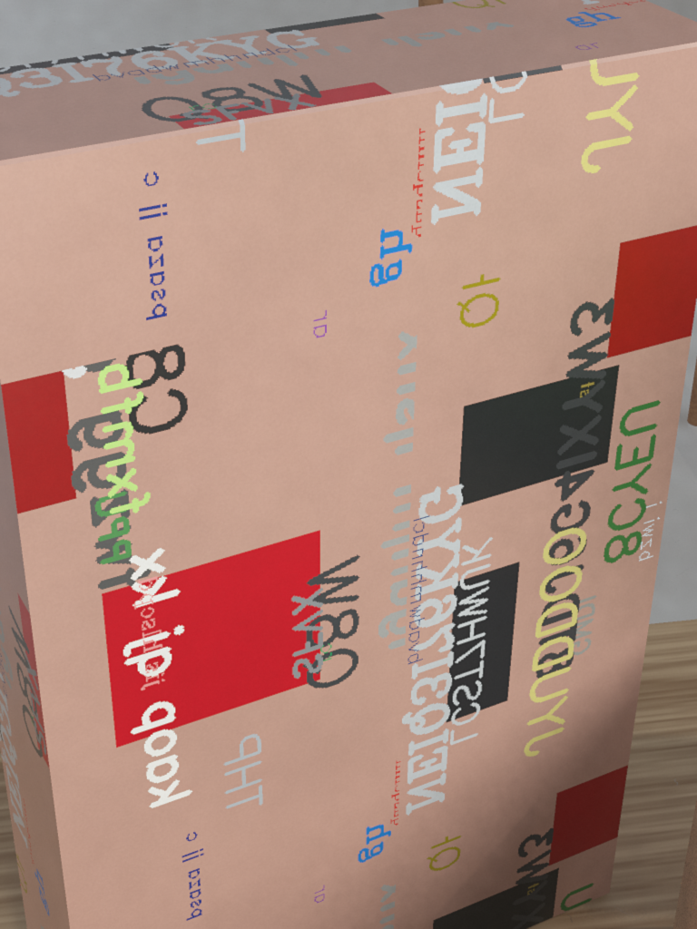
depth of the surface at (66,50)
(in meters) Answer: Around 3.353 m.
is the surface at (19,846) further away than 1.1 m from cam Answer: No.
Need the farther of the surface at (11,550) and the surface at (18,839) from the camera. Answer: The surface at (18,839).
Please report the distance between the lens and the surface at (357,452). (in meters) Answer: Around 0.376 m.
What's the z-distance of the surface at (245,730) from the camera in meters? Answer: Around 0.405 m.
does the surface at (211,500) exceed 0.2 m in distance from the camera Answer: Yes.
